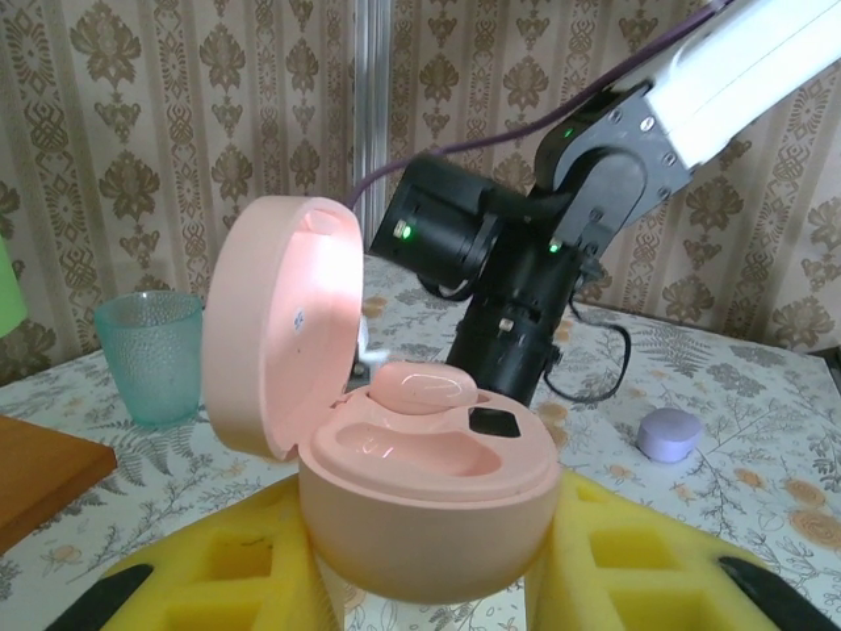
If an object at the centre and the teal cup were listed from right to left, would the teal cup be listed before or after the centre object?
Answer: after
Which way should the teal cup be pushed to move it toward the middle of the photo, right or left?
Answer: right
